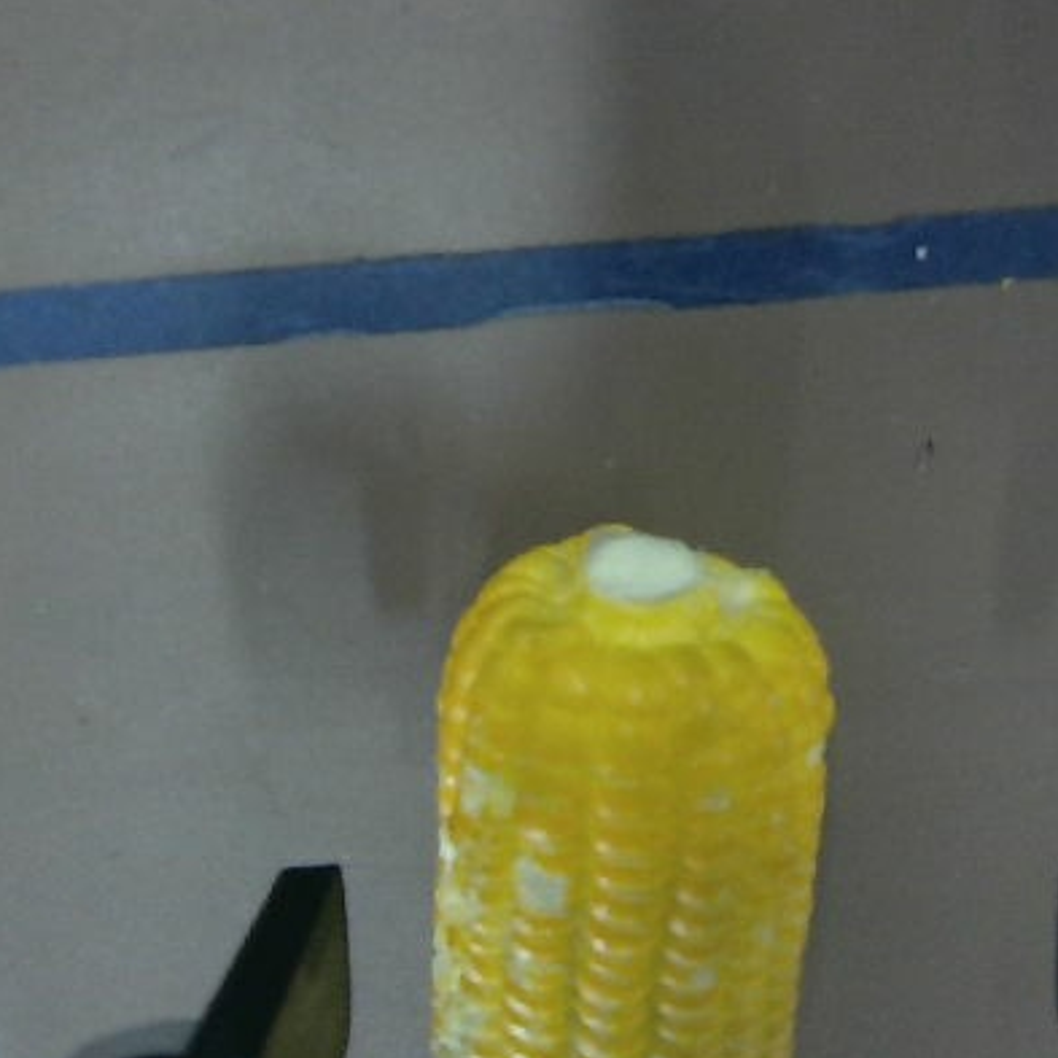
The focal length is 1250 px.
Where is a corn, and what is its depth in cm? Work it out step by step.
Position in the image: (633, 695)
Edges: (440, 808), (819, 817)
Span in the image = √((819 - 440)² + (817 - 808)²) = 379 px
True span ≈ 4.5 cm
Distance = focal length × true span / span in the image = 1250 × 4.5 / 379 = 14.8 cm
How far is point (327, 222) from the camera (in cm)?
16.1
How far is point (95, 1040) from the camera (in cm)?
19.9
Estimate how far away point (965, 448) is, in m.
0.178
